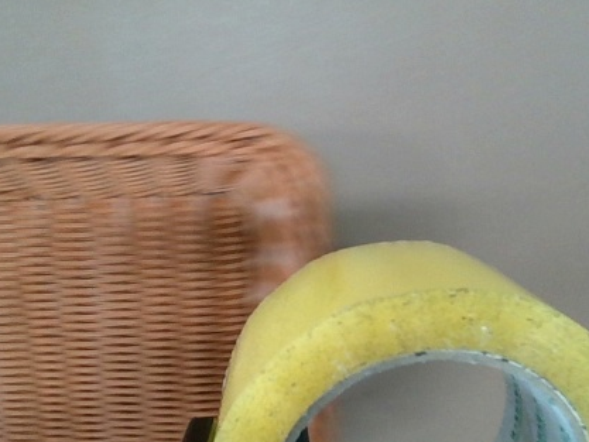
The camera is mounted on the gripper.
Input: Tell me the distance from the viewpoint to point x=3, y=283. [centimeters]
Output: 29.7 centimeters
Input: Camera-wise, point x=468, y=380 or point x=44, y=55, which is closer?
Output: point x=44, y=55
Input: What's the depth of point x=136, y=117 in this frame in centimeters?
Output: 29.5 centimeters
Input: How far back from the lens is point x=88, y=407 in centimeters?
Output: 31.3 centimeters
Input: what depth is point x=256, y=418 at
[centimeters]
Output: 12.0 centimeters
